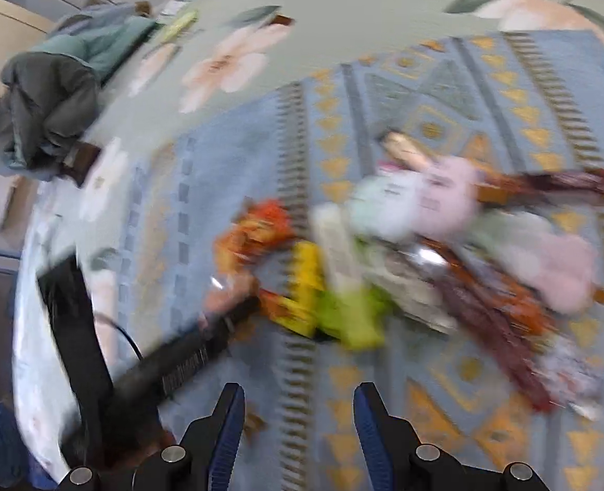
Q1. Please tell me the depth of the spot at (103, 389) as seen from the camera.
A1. Roughly 14.0 centimetres

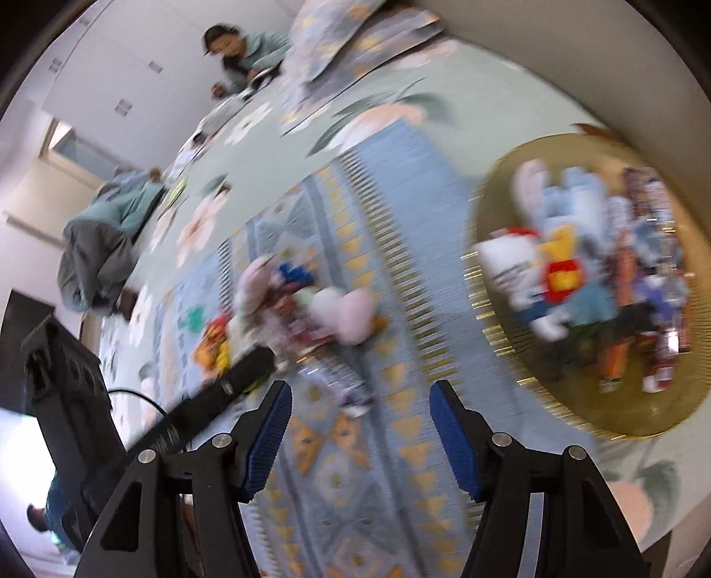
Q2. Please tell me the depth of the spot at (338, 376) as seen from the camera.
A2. Roughly 25.0 centimetres

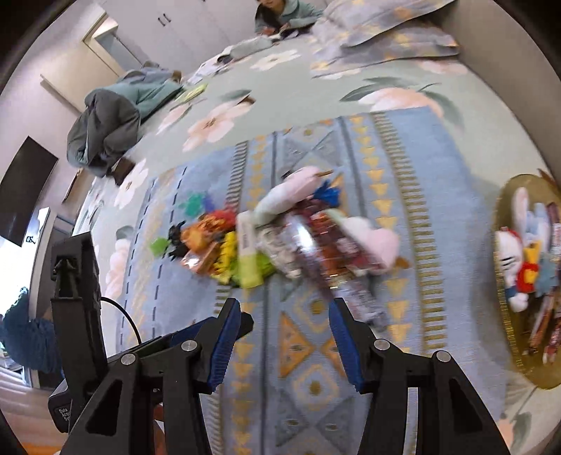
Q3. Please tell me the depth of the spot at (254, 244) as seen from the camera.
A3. Roughly 27.3 centimetres

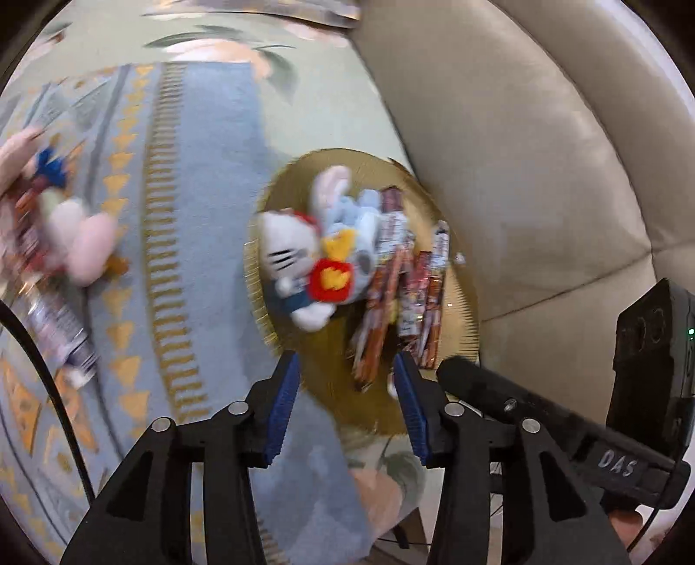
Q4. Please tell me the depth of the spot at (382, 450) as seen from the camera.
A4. Roughly 25.9 centimetres

